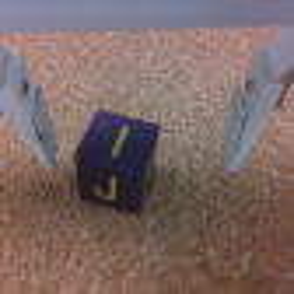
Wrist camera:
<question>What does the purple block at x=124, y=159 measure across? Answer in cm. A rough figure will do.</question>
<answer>Approximately 3cm</answer>
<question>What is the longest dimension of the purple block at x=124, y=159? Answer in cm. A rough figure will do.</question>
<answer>Approximately 4cm</answer>
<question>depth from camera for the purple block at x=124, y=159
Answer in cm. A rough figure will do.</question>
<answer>Approximately 16cm</answer>
